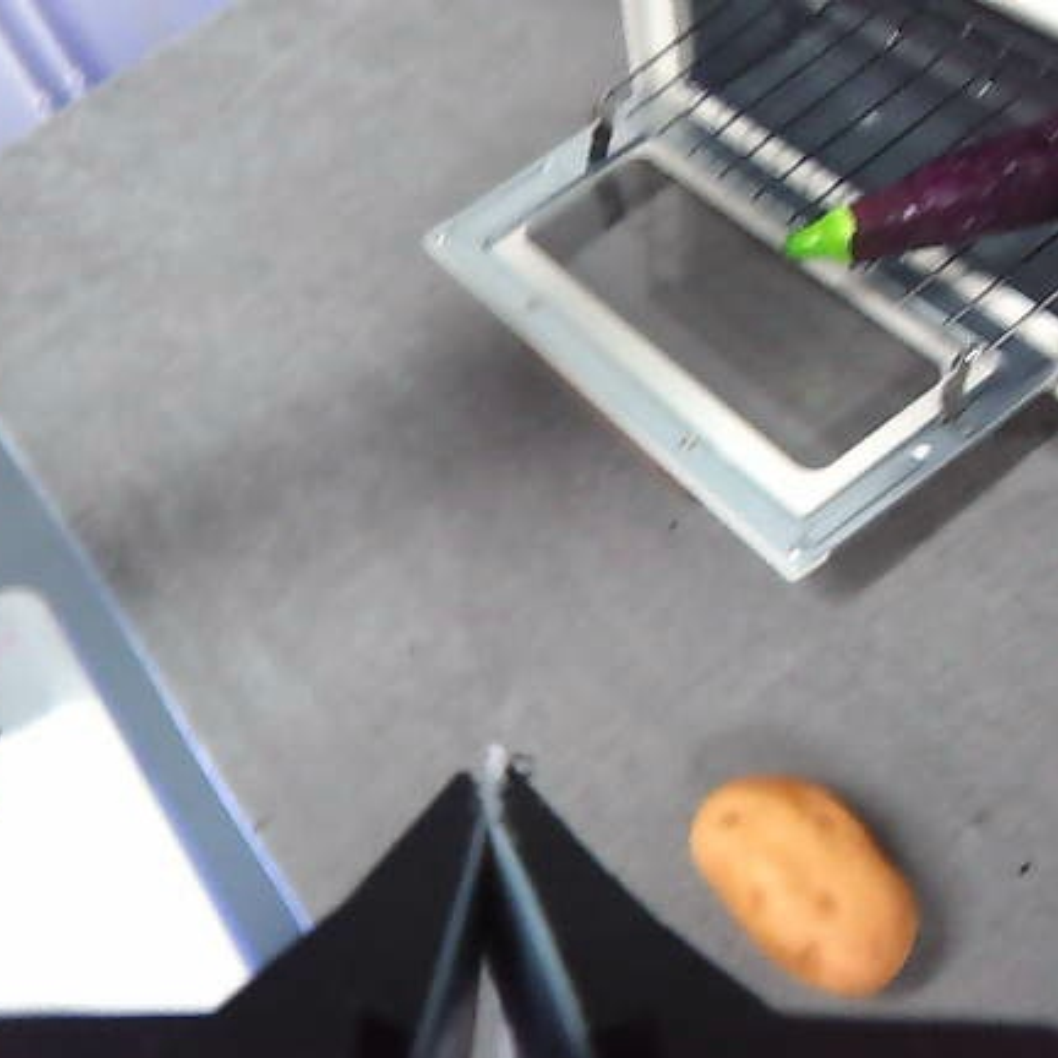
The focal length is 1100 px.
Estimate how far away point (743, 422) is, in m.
0.518
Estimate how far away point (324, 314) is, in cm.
65.5
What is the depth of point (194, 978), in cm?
48.9
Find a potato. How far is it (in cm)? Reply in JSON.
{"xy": [806, 885], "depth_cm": 40.7}
